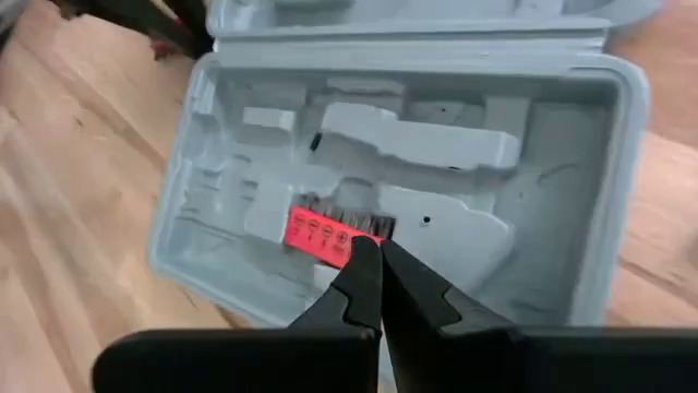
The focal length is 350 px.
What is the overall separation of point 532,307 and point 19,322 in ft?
1.26

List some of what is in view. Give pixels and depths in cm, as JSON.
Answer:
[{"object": "red bit strip", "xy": [326, 231], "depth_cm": 15.4}]

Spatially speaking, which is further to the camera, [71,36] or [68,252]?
[71,36]

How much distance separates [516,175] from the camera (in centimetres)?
12.6

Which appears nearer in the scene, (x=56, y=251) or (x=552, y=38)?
(x=552, y=38)

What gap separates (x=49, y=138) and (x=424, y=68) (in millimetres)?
349

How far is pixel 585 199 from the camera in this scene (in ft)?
0.37

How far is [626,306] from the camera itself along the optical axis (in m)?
0.12

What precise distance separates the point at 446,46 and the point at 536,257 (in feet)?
0.27

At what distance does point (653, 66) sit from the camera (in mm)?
122

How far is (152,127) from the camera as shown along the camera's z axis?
0.25m

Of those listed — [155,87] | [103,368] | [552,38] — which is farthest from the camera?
[155,87]

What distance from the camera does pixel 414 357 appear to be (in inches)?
2.75

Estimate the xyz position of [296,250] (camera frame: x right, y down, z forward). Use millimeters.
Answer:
(-24, 24, 166)

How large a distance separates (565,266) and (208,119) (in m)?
0.18

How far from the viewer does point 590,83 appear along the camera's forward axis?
11.1 cm

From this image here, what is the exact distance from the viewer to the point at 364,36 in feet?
0.49

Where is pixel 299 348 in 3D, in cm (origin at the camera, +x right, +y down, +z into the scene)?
(-0.5, 1.5, 3.4)
